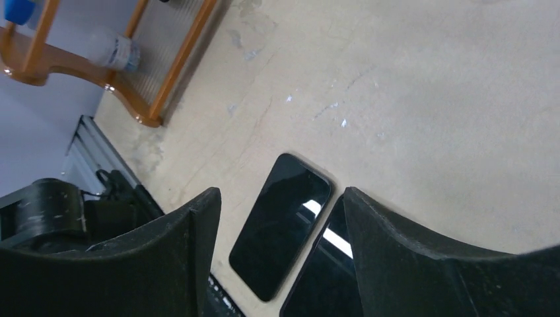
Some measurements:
Which is nearer to us in this shot, pixel (119, 214) or pixel (366, 190)? Format: JSON
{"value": "pixel (366, 190)"}

How much distance separates the camera from pixel (340, 37), in millimeters? Format: JSON
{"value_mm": 284}

Estimate how far from the lens pixel (387, 34) is. [millimeters] Format: JSON
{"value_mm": 258}

Tell me the distance from the viewpoint to pixel (275, 282). [millimeters] Format: JSON
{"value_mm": 287}

